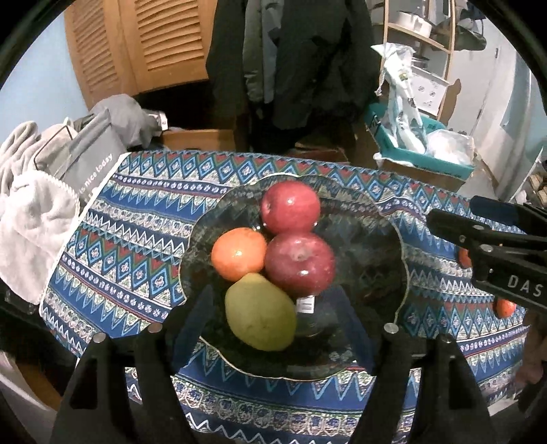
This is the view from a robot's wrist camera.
Work out how far the green pear located at (259, 313) is from the camera's viewpoint. No need to be exact. Reply in plain English.

The camera is 166 millimeters from the green pear located at (259, 313).

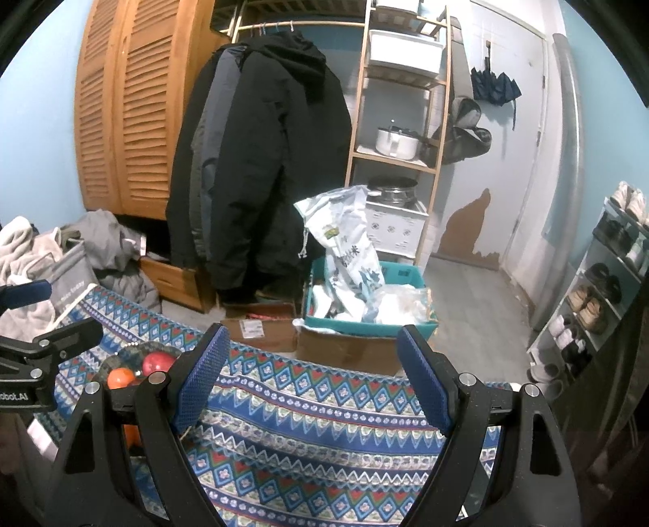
Work out how far pixel (398, 316) is from the camera's viewpoint. No need to be exact. Reply in plain English.

The camera is 620 millimeters from pixel (398, 316).

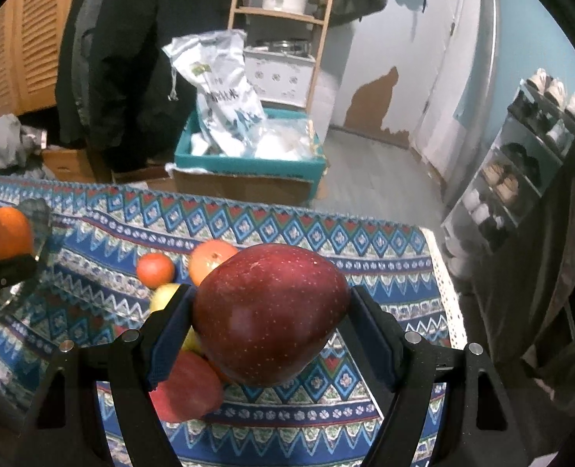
Work out how far the dark red apple located at (271, 313) is from the camera's viewpoint. No need to be exact. Reply in plain English.

The camera is 79 millimeters from the dark red apple located at (271, 313).

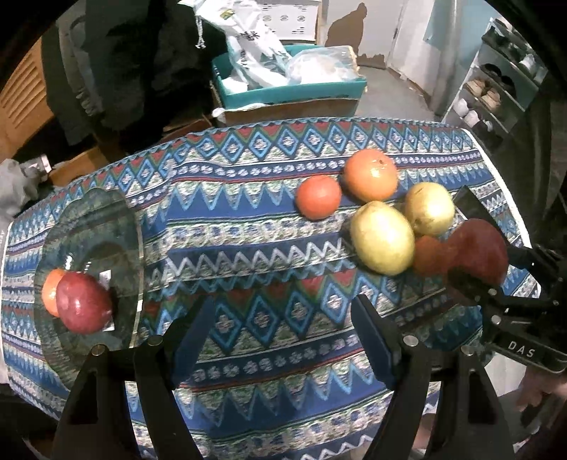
Work out how far the small russet fruit located at (431, 257) is from the camera's viewpoint. No need to be exact. Reply in plain English.

The camera is 186 millimeters from the small russet fruit located at (431, 257).

